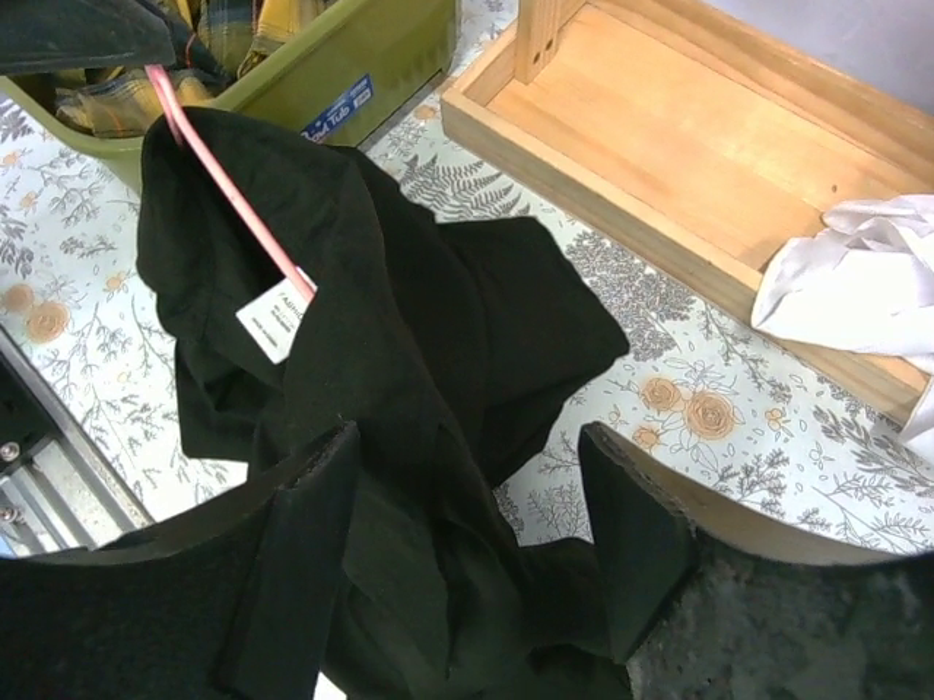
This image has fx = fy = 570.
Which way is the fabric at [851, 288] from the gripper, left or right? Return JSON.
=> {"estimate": "right"}
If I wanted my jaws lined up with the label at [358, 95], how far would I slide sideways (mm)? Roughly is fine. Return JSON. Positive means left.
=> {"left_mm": 96}
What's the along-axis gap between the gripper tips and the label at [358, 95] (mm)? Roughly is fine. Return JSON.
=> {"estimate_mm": 392}
